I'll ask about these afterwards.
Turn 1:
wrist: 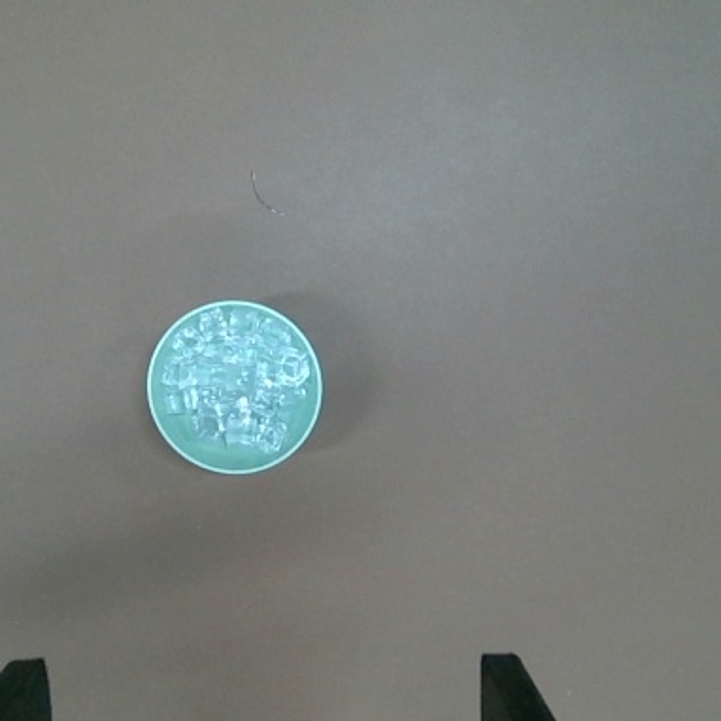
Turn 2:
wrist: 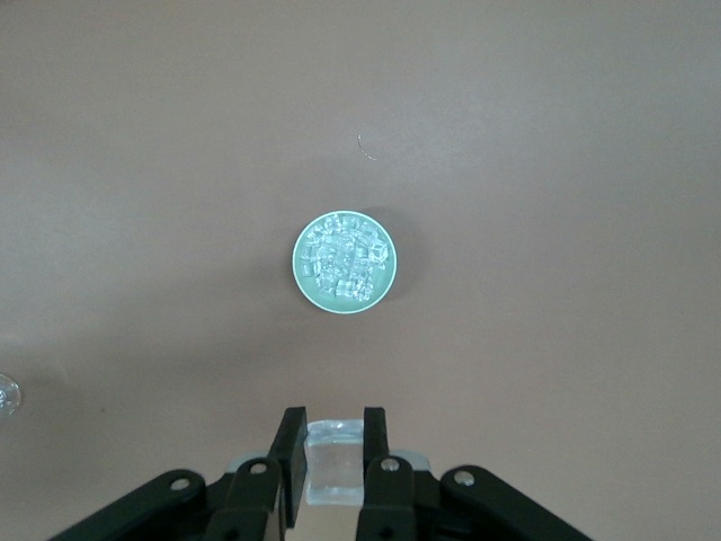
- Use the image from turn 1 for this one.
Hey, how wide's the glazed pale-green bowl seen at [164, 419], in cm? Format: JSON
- {"result_cm": 13.6}
